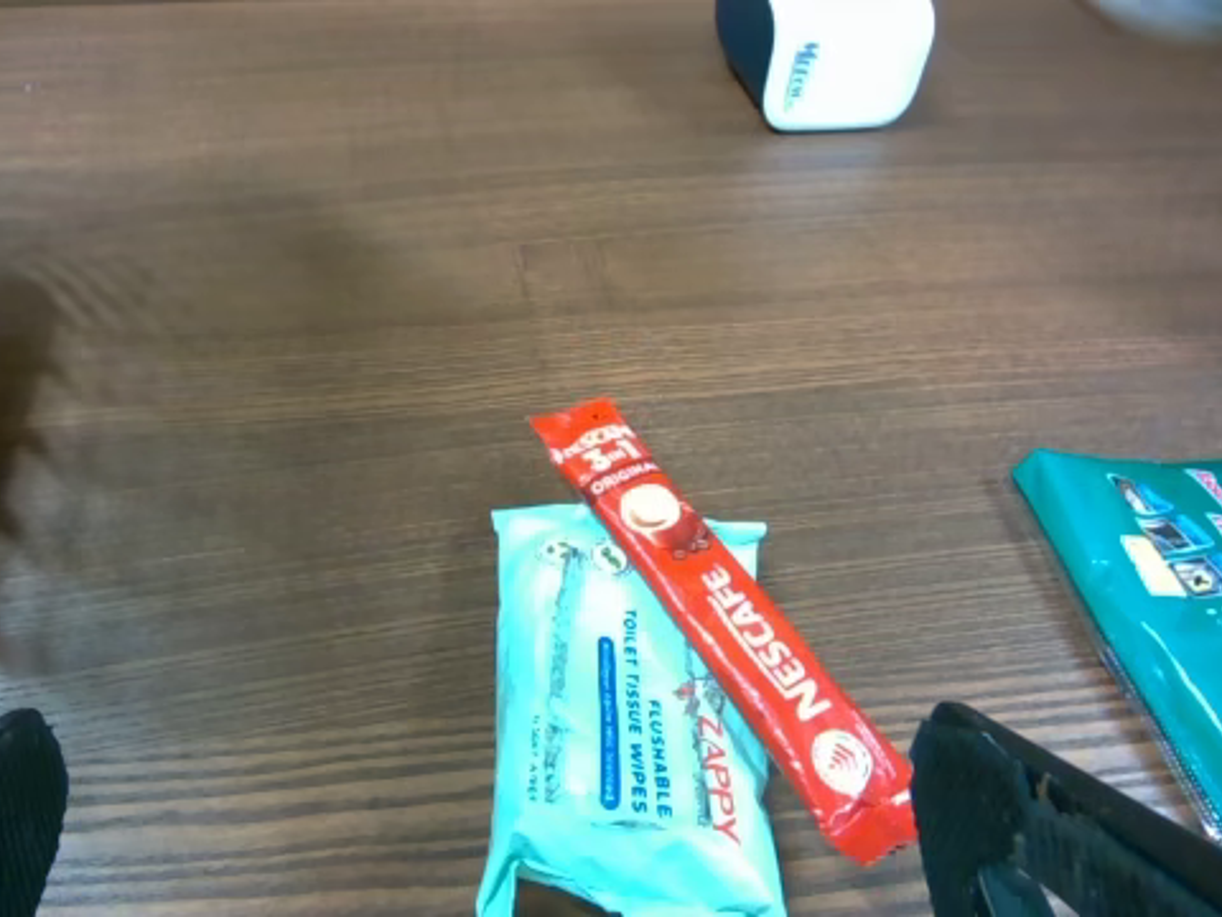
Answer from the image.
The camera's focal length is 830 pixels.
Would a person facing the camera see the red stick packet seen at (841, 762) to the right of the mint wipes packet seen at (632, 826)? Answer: no
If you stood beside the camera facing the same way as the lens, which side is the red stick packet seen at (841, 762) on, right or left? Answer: right
